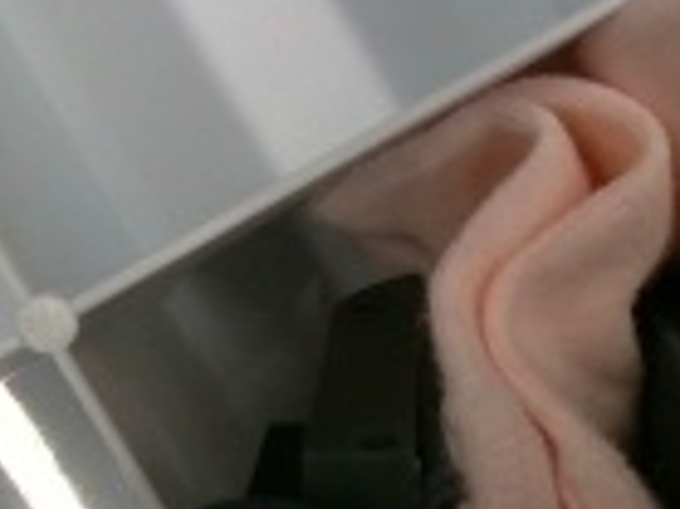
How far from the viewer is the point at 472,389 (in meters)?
0.079

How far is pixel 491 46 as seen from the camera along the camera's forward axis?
5.40 inches

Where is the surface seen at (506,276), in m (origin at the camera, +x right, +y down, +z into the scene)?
(0.013, 0.002, 0.082)

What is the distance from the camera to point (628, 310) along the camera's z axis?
0.085 meters

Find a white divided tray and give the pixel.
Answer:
(222, 227)

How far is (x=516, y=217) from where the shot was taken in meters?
0.084

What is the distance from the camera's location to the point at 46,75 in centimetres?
13.2

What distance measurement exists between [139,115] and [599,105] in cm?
6.6

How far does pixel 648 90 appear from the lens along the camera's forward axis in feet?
0.276

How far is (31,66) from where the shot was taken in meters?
0.132

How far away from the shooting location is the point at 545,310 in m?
0.082

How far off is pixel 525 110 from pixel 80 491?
0.081 meters

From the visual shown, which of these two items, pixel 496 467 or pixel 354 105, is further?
pixel 354 105

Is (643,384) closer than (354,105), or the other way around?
(643,384)

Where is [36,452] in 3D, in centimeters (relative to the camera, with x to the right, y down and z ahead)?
(-3.7, 2.5, 13.6)

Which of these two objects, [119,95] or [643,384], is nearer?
[643,384]

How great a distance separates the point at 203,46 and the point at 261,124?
0.039ft
